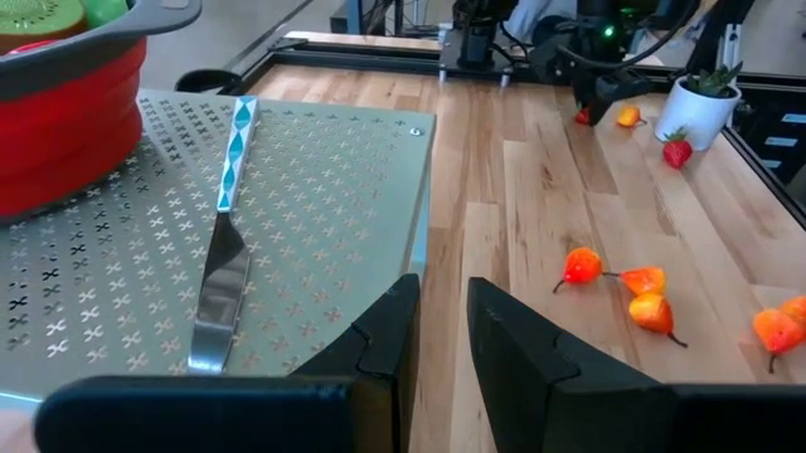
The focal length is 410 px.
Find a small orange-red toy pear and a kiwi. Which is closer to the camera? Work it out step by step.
Small orange-red toy pear: pixel (583, 263), depth ≈ 36.3 cm
Kiwi: pixel (38, 20), depth ≈ 19.6 cm
Compare the depths: 19.6 < 36.3
Closer: kiwi
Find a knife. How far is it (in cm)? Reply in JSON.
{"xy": [217, 312], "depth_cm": 16.3}
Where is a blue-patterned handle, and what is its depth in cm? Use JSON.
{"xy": [244, 117], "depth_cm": 26.4}
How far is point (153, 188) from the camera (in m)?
0.222
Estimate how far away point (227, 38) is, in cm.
322.9
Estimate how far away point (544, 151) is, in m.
0.546
